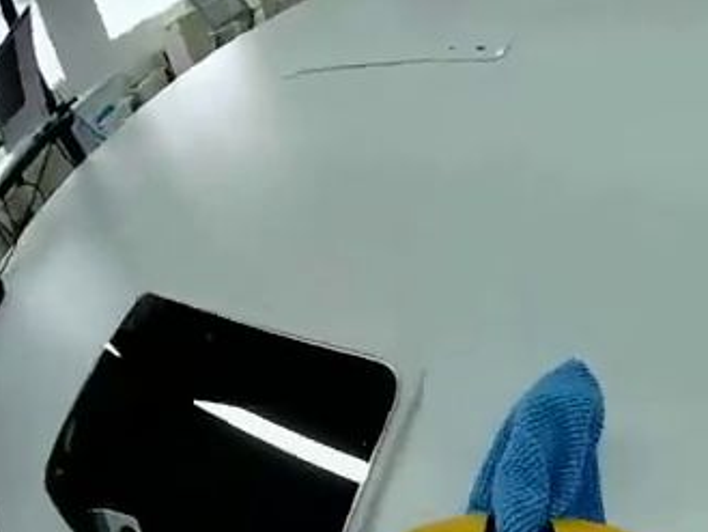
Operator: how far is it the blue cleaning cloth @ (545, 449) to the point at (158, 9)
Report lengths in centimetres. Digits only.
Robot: 489.7
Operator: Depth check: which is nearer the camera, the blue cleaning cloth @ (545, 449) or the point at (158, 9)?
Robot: blue cleaning cloth @ (545, 449)
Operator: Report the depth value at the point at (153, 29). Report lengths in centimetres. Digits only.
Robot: 376.9
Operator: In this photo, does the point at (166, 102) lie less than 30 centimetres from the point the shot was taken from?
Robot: no
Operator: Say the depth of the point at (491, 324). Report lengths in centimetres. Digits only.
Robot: 18.9
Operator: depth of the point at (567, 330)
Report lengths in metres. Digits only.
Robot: 0.173
